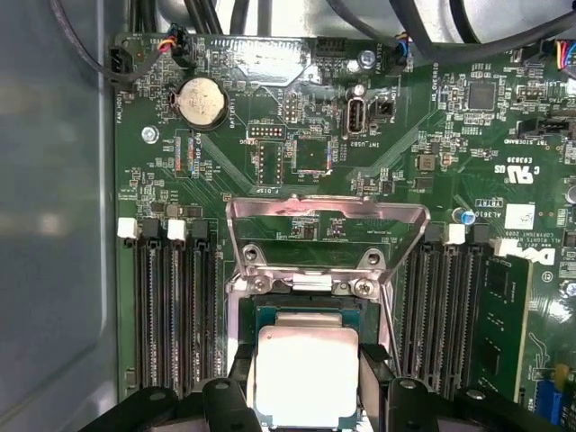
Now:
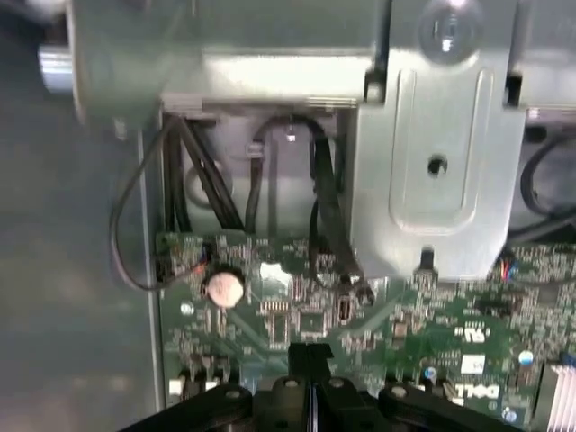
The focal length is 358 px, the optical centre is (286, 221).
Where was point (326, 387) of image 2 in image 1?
on the gripper
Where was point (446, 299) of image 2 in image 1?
[483, 123]
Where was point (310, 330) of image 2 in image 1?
[309, 167]
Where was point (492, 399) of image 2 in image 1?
[547, 267]
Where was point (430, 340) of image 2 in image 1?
[464, 181]
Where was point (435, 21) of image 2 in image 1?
out of view
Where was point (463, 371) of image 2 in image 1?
[508, 226]
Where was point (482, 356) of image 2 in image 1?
[531, 206]
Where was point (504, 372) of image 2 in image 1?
[560, 227]
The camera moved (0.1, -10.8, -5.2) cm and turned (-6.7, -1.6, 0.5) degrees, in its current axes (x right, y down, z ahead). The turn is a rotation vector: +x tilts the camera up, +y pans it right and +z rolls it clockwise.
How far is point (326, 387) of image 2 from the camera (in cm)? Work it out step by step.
Same point in image 1: it moves with the camera, so can't triangulate
Depth by eye ≈ 10.9 cm
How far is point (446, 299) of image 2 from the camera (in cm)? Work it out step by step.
Same point in image 1: (483, 123)
Lens distortion: small
Corrected for the turn = (483, 123) rotated by (6.7, 1.6, -0.5) degrees = (504, 72)
Shift in y = 72 − 299 = -227 px
Pixels from centre = 72 − 221 = -149 px
Depth = (focal length × move down − pixels from centre × move ahead) / shift = (358 × (-10.8) − (-149) × (-5.2)) / (-227) = (-3866.4 − 774.8) / (-227) = -4641.2 / (-227) = 20.4 cm
